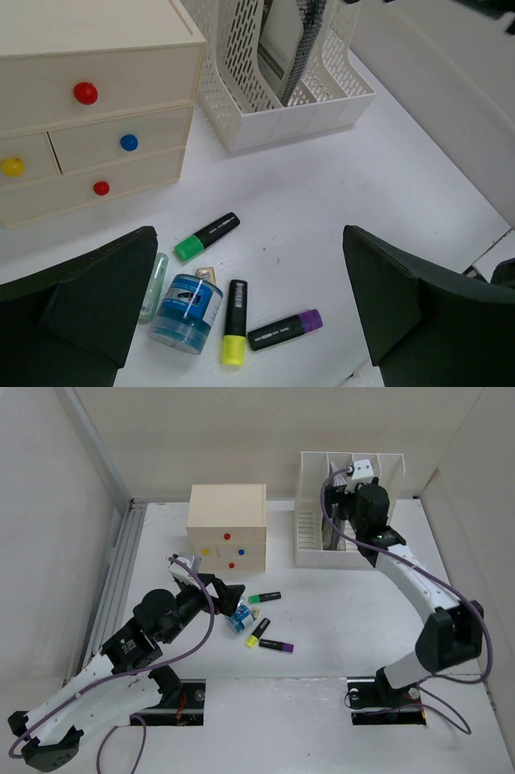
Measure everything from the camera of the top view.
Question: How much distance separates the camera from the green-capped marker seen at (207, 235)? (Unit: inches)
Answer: It's about 17.4 inches away.

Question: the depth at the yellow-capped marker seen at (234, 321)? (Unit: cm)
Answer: It's 39.5 centimetres away.

